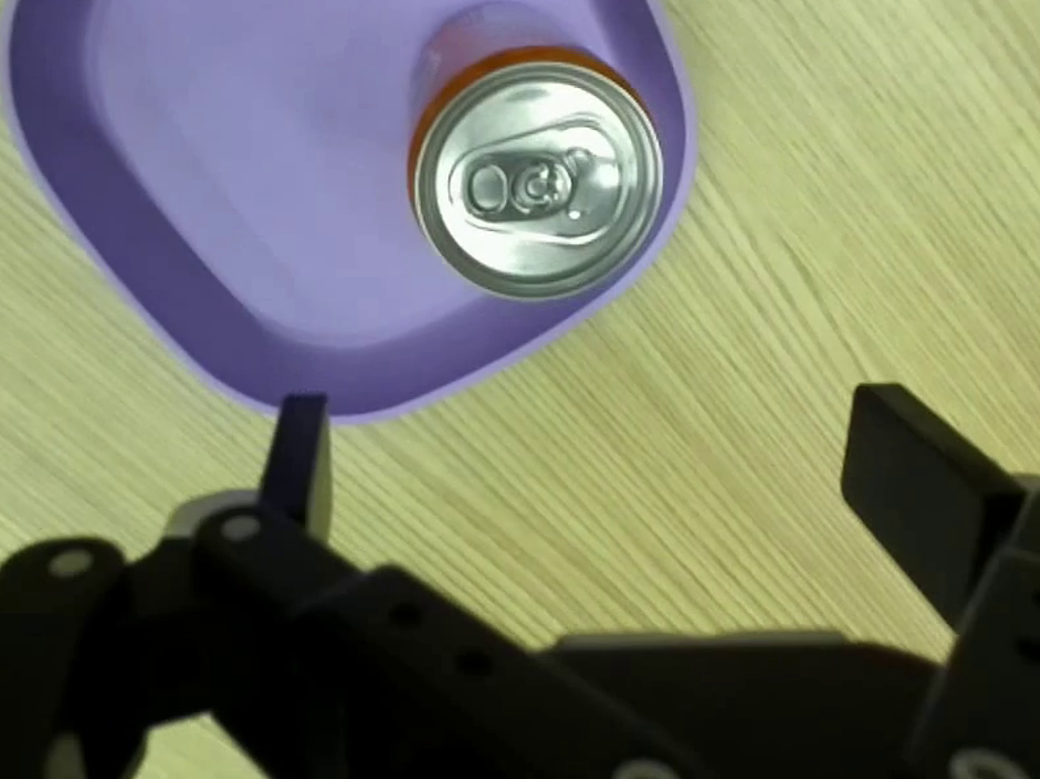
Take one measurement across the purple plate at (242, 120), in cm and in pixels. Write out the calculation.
Real size ≈ 20.1 cm
Edge pixels: (17, 140), (694, 140)
Apparent size = 694 − 17 = 677 px
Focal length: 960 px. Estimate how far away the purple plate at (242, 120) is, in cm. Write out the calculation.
Distance from the camera = focal length × real size ÷ apparent size = 960 × 20.1 ÷ 677 = 28.5 cm
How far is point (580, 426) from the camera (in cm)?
35.8
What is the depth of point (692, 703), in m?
0.085
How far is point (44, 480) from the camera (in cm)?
37.2
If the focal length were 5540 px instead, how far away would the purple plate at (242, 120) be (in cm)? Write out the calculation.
Distance from the camera = focal length × real size ÷ apparent size = 5540 × 20.1 ÷ 677 = 164.5 cm
